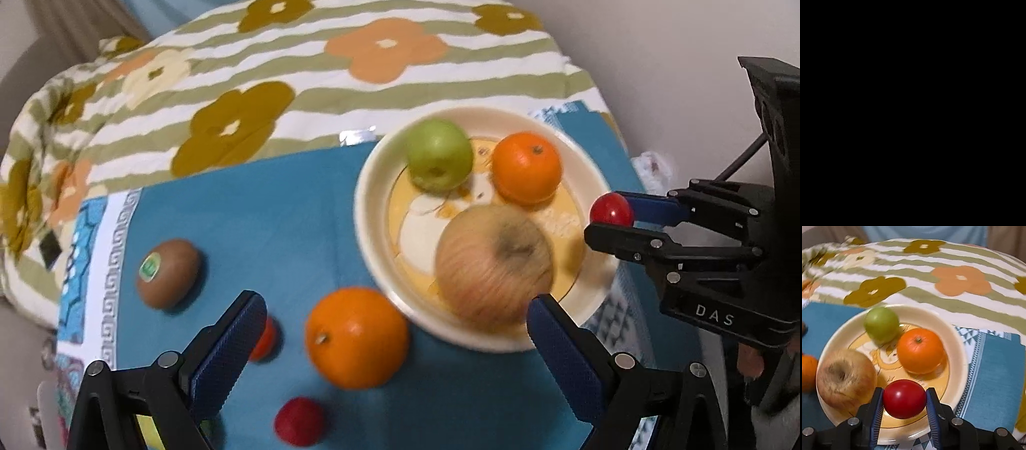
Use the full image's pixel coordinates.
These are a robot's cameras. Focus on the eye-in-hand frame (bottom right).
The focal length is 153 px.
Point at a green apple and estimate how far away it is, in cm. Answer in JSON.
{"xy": [882, 324], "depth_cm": 19.7}
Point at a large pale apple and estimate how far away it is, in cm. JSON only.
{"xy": [847, 377], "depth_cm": 14.3}
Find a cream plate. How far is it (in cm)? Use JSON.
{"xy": [955, 343], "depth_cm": 18.3}
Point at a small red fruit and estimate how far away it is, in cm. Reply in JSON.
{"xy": [904, 398], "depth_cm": 10.7}
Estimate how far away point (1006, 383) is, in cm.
16.5
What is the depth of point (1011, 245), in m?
0.716
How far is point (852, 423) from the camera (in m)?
0.075
